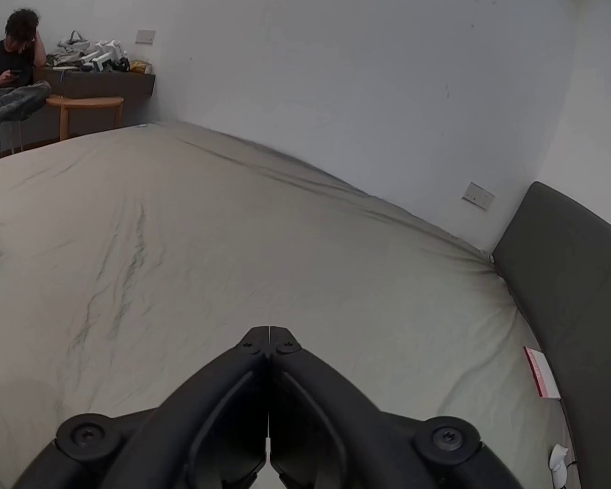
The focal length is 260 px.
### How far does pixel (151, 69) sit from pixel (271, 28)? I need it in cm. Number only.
83.7

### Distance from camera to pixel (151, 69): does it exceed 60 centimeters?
yes

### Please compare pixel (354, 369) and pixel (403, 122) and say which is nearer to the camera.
pixel (354, 369)

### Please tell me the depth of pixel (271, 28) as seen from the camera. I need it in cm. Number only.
100.2

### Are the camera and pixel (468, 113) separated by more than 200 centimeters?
no

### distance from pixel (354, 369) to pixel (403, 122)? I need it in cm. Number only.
111.8

